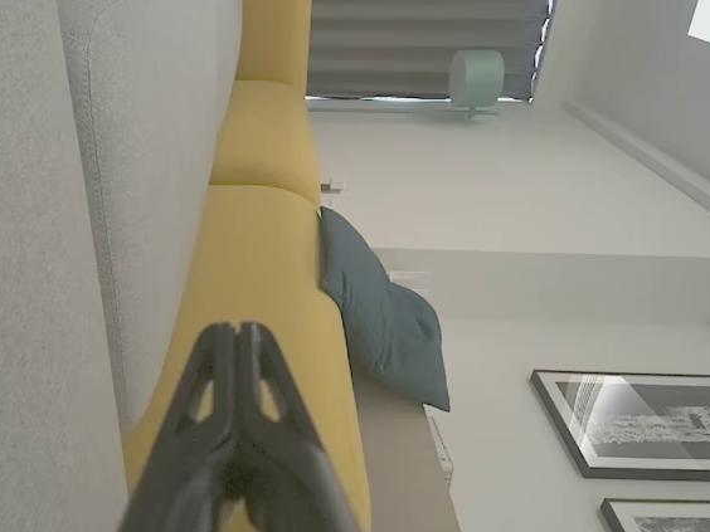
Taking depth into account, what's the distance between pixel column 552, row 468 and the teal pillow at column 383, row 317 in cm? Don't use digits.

sixty-eight centimetres

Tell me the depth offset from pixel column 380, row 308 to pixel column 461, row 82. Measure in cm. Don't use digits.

two hundred six centimetres

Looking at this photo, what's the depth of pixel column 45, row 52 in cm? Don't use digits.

thirty-two centimetres

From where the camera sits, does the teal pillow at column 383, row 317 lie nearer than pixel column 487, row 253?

yes

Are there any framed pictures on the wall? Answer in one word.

Yes

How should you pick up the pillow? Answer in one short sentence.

Pinch a corner or fold of its fabric firmly and lift it slowly.

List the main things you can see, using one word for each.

Sofa, pillow, pictures, lamp, blind, wall, gripper

